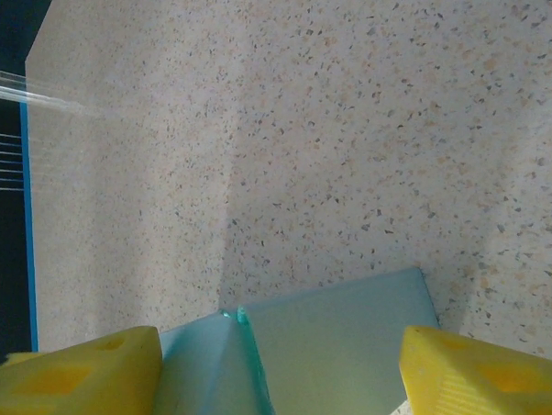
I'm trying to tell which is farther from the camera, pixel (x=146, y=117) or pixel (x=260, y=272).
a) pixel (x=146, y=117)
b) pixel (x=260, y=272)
a
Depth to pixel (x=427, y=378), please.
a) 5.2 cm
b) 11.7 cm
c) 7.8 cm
c
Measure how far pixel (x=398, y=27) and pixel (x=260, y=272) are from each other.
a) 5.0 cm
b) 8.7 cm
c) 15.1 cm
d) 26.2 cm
c
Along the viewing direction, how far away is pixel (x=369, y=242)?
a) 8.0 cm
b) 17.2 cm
b
